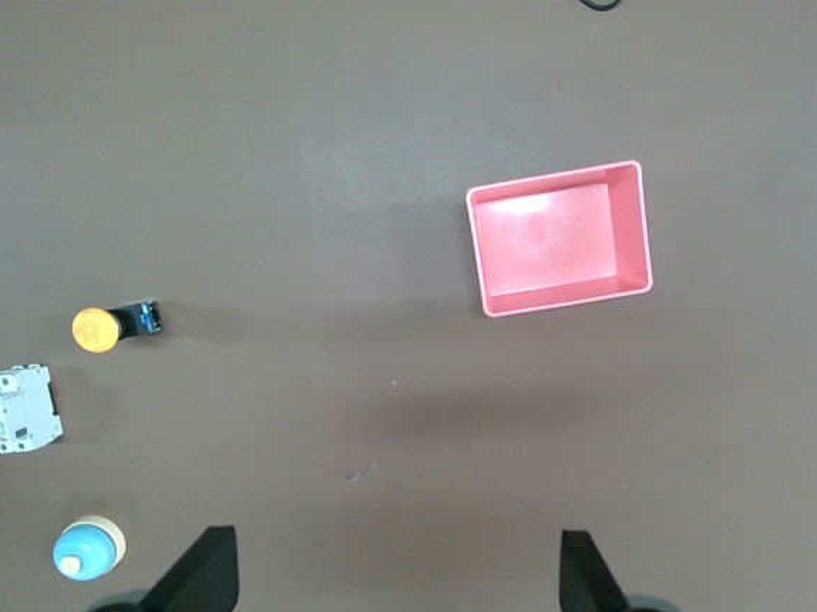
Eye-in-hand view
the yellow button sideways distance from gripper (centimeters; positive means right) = -28.0
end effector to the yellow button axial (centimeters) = 31.3
